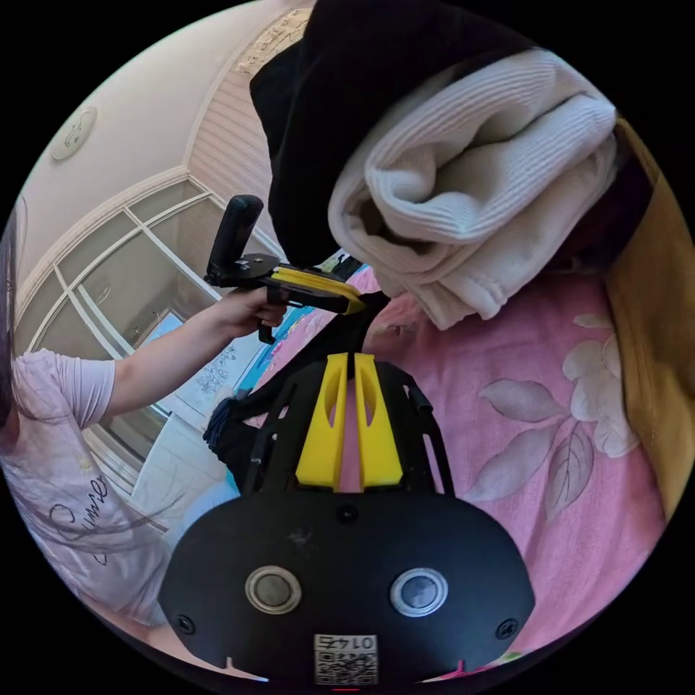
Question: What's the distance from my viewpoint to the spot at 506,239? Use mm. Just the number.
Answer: 89

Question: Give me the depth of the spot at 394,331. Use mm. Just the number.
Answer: 298

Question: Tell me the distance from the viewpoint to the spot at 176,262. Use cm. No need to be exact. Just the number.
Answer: 137

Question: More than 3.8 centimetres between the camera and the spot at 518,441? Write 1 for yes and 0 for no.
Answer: 1

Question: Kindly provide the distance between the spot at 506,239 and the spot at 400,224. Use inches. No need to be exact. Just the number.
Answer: 3

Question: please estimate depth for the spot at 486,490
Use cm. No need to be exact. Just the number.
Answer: 9

